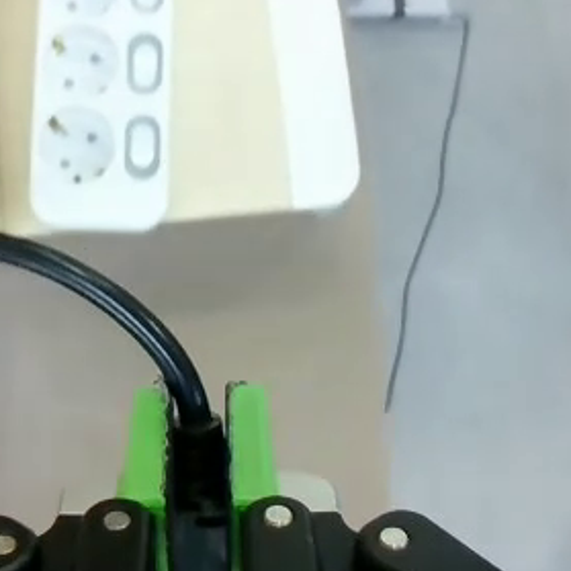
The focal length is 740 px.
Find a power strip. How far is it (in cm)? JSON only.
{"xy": [103, 95], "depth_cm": 36.7}
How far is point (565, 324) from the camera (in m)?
1.425
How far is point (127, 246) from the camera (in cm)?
45.5
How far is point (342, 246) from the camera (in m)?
0.464
